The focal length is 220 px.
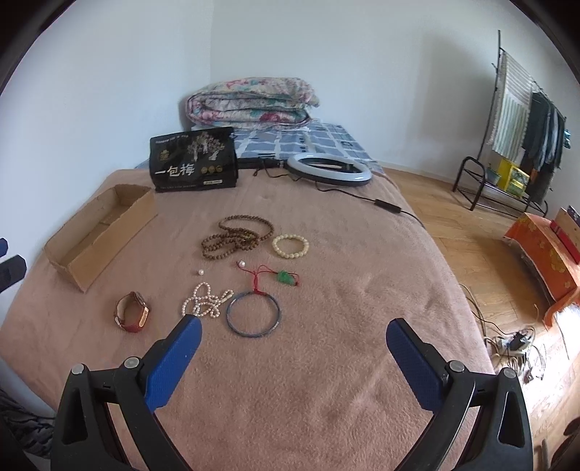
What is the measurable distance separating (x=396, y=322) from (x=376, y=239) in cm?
33.0

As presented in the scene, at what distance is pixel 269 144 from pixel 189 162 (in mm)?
514

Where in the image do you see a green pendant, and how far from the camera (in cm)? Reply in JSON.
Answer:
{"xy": [286, 278], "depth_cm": 31.7}

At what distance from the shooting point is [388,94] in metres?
1.29

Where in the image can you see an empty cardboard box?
[97,236]

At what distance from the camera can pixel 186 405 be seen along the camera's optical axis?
17.7cm

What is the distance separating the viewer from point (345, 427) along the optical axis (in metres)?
0.17

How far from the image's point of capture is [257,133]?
3.369 feet

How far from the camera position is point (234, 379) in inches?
8.21

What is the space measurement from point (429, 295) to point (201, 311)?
0.35 metres

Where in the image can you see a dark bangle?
(253, 314)

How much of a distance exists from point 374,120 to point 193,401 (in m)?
1.90

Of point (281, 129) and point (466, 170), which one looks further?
point (466, 170)

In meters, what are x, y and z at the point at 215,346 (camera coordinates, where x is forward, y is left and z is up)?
(0.236, 0.091, -0.112)

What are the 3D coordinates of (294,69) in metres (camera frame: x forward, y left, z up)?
(1.212, -0.014, 1.310)

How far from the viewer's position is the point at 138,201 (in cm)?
35.3

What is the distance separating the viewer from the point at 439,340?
0.808 ft

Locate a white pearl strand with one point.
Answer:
(204, 301)

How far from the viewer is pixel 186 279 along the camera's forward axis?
0.31m

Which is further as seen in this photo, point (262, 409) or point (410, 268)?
point (410, 268)

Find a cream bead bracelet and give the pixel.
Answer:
[290,246]

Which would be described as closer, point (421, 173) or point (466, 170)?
point (466, 170)

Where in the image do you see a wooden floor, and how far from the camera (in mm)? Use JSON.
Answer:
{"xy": [471, 253], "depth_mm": 927}
